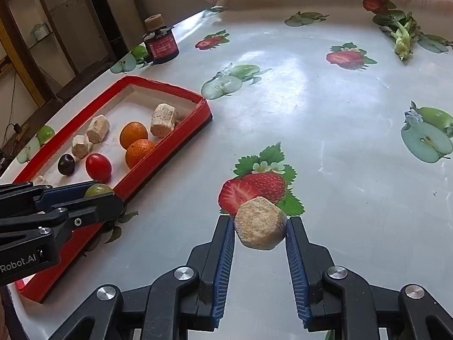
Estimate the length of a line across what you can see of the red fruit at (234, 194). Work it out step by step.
Real size ≈ 3.4 cm
Opposite edges: (219, 206), (250, 183)
Size in the image = √((250 - 219)² + (206 - 183)²) = 39 px
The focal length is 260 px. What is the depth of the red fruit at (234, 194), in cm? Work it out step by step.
Depth = focal length × real size / size in the image = 260 × 3.4 / 39 = 22.7 cm
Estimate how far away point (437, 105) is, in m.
0.26
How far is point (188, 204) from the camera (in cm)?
22.7
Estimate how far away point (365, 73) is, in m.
0.32
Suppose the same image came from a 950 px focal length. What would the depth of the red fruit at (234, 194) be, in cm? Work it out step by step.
Depth = focal length × real size / size in the image = 950 × 3.4 / 39 = 82.8 cm
